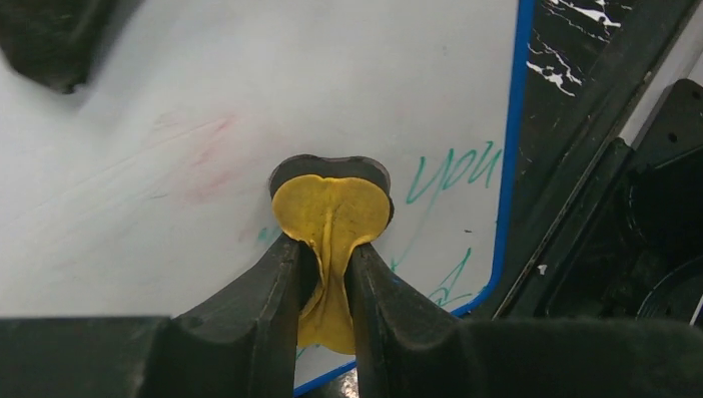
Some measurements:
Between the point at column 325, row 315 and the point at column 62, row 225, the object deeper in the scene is the point at column 325, row 315.
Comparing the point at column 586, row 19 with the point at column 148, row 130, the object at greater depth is the point at column 586, row 19.
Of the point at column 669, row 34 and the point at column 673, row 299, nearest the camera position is the point at column 673, row 299.
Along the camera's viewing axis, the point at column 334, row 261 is 12.9 centimetres out.
